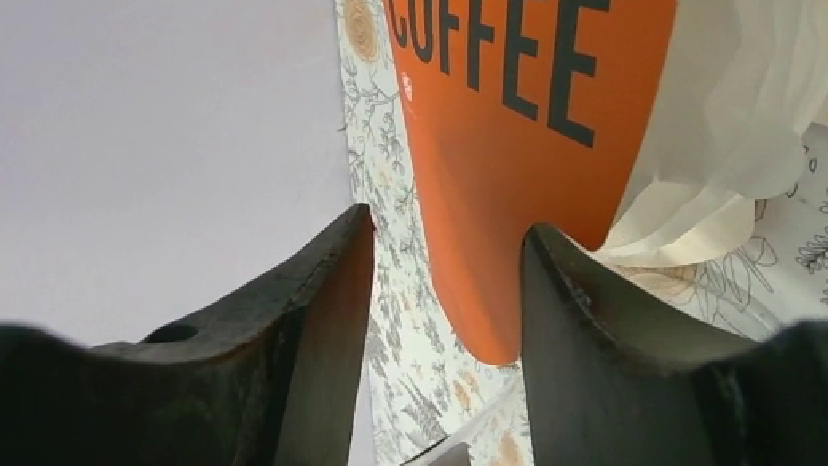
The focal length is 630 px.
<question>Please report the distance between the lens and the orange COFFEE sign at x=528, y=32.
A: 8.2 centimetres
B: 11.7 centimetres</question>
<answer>B</answer>
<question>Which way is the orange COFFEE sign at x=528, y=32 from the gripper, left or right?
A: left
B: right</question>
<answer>B</answer>
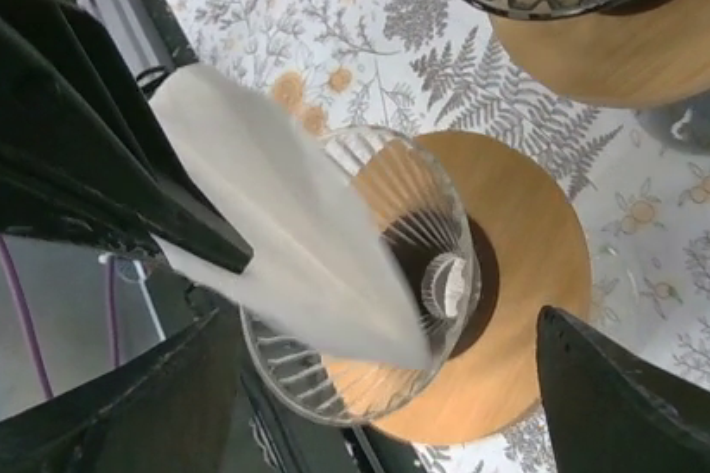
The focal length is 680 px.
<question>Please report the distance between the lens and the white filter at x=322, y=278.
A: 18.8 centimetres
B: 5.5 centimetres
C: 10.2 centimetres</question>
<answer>A</answer>
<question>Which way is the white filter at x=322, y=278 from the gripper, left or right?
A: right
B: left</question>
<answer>B</answer>
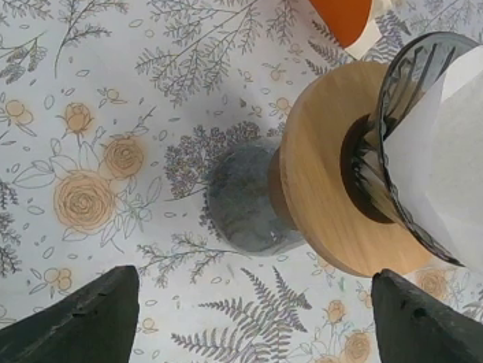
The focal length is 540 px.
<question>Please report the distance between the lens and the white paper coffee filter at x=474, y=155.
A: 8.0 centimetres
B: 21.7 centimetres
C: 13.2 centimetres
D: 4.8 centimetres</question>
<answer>B</answer>
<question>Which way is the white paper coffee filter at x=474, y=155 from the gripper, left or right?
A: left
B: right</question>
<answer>B</answer>
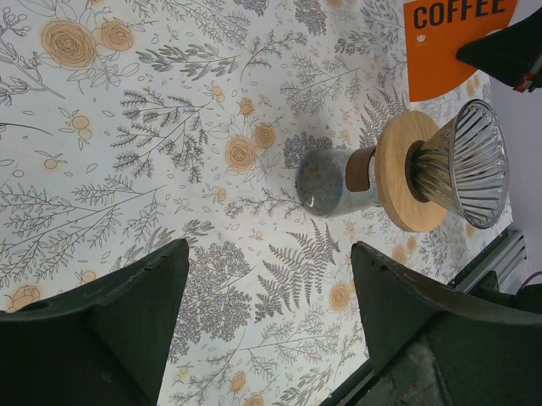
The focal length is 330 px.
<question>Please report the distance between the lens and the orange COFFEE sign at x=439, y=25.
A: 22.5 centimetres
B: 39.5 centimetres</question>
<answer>B</answer>
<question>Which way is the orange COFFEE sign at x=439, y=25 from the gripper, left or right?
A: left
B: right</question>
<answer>B</answer>
